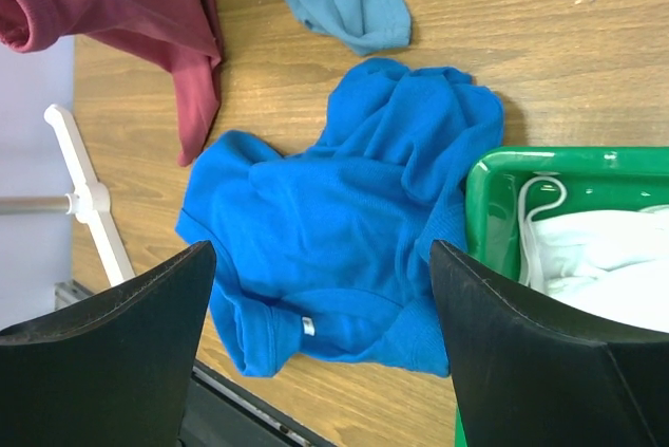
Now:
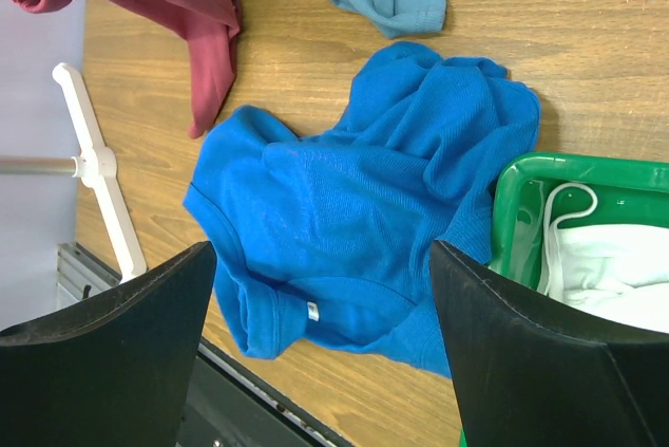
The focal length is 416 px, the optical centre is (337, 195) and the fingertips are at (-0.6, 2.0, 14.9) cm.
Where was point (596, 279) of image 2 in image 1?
[573, 266]
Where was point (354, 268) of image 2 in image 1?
[344, 279]
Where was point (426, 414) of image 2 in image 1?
[425, 419]
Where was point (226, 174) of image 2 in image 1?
[215, 198]
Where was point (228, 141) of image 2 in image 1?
[216, 165]
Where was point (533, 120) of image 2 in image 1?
[497, 120]
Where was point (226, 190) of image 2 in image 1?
[216, 213]
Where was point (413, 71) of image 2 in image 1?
[383, 84]
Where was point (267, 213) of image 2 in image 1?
[257, 232]
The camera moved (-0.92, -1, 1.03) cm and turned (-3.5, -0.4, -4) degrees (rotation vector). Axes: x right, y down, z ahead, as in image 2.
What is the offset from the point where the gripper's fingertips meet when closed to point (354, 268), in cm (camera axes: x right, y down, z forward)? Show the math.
Match in image 1: (344, 279)
Lens distortion: small
Without the rotation = (344, 279) rotated by (3.5, 0.4, 4) degrees = (342, 253)
Disparity in y = 253 - 268 = -15 px
Pixels from centre = 253 - 195 = 58 px
Depth = (focal length · move down - pixels from centre · move ahead) / disparity = (416 · (-1) - 58 · 1.03) / (-15) = (-416 - 59.74) / (-15) = -475.74 / (-15) = 31.7 cm
Right of the camera = (x - centre x) · depth / focal length = (354 - 337) · 31.7 / 416 = 1.3 cm
Down from the camera = (y - centre y) · depth / focal length = (268 - 195) · 31.7 / 416 = 5.6 cm
From the fingertips = (right, down, depth) - fingertips = (1.3, 5.6, 31.7) - (-0.6, 2.0, 14.9) = (1.9, 3.6, 16.8) cm
Between the fingers? no
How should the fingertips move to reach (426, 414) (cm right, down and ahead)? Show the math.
Match in image 1: (425, 419)
Lens distortion: small
Without the rotation = (425, 419) rotated by (3.5, 0.4, 4) degrees = (411, 393)
Disparity in y = 393 - 414 = -21 px
Pixels from centre = 393 - 195 = 198 px
Depth = (focal length · move down - pixels from centre · move ahead) / disparity = (416 · (-1) - 198 · 1.03) / (-21) = (-416 - 203.94) / (-21) = -619.94 / (-21) = 29.5 cm
Right of the camera ≈ 6.4 cm
Down from the camera ≈ 15.7 cm
From the fingertips = (right, down, depth) - fingertips = (6.4, 15.7, 29.5) - (-0.6, 2.0, 14.9) = (7.0, 13.7, 14.6) cm
Between the fingers? no
